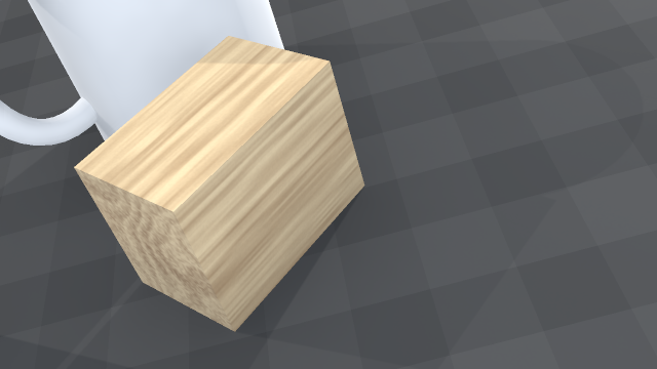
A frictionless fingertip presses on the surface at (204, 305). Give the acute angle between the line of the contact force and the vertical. 90°
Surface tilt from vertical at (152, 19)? 0°
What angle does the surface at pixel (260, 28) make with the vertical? 0°
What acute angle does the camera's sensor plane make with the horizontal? 48°
